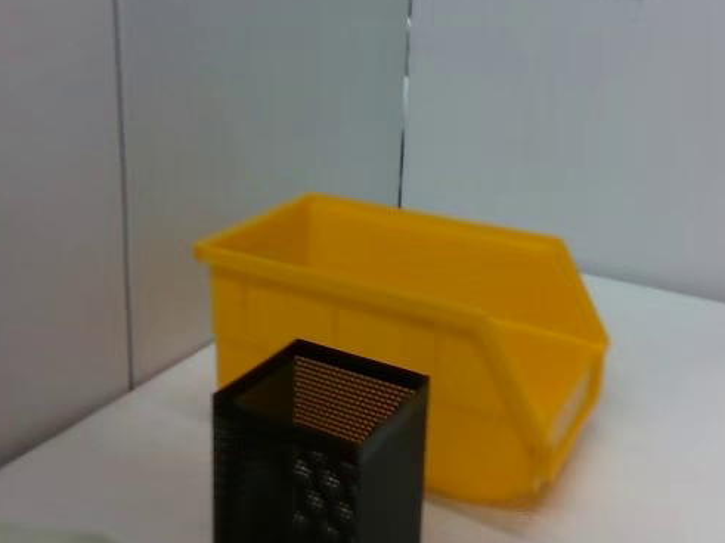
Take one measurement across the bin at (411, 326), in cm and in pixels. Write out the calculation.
Actual size ≈ 24.0 cm
Edges: (213, 315), (601, 386)
Apparent size = √((601 − 213)² + (386 − 315)²) = 394 px
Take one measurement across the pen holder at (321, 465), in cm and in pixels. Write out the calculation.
Actual size ≈ 9.5 cm
Edges: (211, 442), (424, 442)
Apparent size = 424 − 211 = 213 px
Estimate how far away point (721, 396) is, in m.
0.628
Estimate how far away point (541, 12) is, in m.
0.836
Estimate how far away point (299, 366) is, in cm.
44.0
